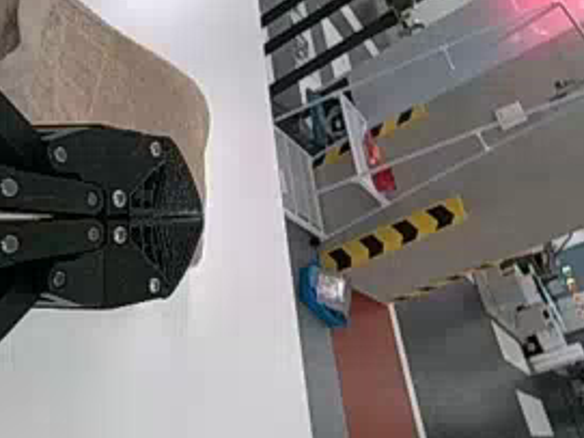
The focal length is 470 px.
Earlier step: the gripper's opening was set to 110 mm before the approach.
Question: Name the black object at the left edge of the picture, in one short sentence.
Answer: It is the robot's gripper, with its jaws closed.

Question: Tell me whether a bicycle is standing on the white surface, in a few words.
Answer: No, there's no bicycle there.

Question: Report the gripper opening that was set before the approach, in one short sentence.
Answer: The gripper opening was set to 110 mm.

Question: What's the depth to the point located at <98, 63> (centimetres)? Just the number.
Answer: 37

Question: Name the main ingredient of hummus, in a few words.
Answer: Chickpeas

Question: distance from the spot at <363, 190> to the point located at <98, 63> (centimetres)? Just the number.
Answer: 212

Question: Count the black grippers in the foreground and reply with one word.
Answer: One

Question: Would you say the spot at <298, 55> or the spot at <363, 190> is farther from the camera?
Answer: spot at <298, 55>

